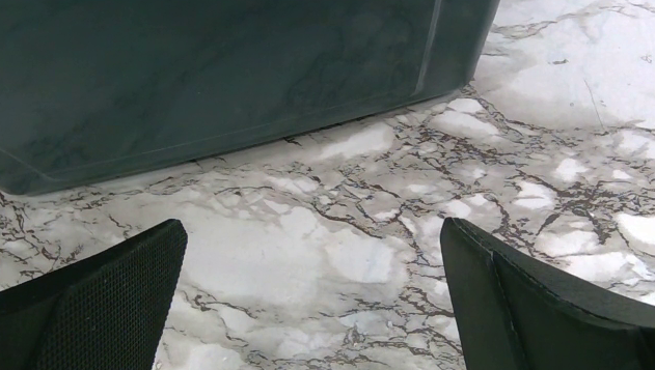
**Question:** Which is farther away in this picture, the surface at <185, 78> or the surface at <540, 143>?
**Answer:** the surface at <540, 143>

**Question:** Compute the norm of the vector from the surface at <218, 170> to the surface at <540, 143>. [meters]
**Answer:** 0.167 m

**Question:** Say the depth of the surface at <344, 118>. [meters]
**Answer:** 0.233 m

